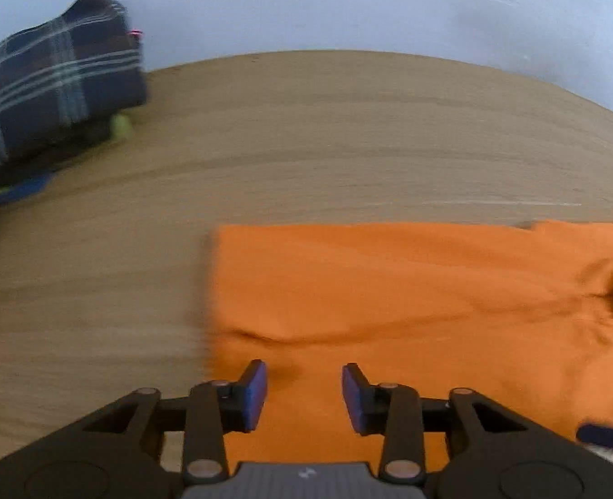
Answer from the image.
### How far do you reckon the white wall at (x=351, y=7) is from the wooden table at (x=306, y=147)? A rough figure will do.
About 35 cm.

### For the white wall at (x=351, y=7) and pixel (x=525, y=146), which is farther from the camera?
The white wall at (x=351, y=7).

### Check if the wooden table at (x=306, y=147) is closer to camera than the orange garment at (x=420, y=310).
Nope.

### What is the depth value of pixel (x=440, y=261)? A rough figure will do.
About 25 cm.

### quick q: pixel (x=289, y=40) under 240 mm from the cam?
Nope.

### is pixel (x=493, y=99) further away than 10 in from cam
Yep.

